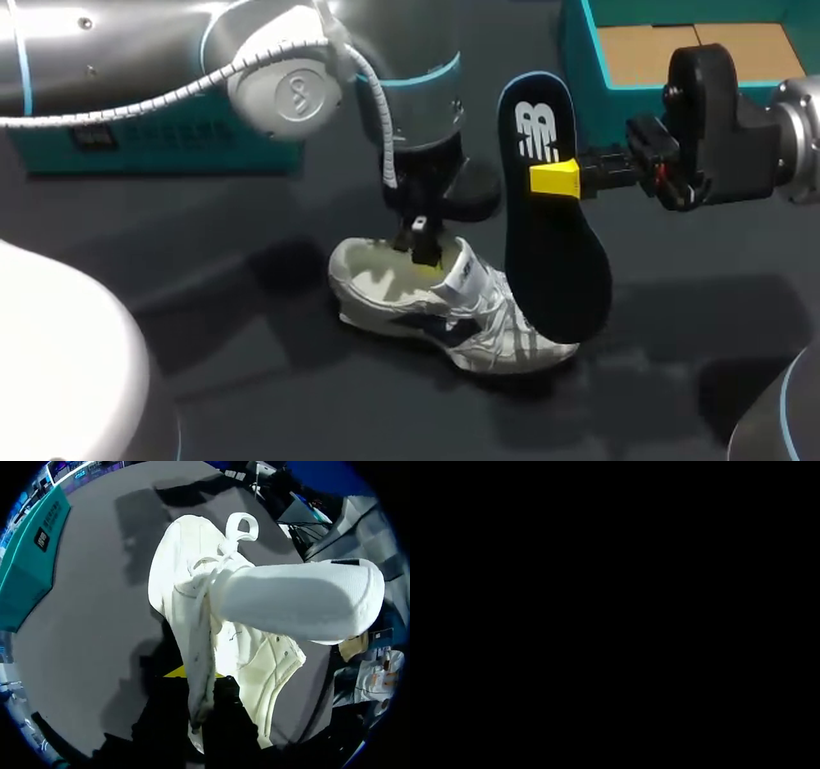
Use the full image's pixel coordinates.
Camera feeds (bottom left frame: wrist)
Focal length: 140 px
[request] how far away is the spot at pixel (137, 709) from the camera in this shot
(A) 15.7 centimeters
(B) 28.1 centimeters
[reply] A
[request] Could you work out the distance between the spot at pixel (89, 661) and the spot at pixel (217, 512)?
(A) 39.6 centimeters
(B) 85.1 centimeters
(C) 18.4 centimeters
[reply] A
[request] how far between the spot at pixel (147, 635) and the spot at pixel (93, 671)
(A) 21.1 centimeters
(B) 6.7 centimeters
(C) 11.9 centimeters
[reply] C
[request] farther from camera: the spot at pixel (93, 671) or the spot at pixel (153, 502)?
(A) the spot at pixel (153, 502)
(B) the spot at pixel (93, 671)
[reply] A
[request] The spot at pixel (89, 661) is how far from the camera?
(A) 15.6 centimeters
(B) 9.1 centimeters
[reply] A
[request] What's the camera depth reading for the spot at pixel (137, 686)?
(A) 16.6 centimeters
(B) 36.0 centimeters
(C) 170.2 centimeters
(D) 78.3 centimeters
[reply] A
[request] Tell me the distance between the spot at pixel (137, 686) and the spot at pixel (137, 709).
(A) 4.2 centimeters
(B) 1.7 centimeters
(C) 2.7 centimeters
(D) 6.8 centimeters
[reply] A
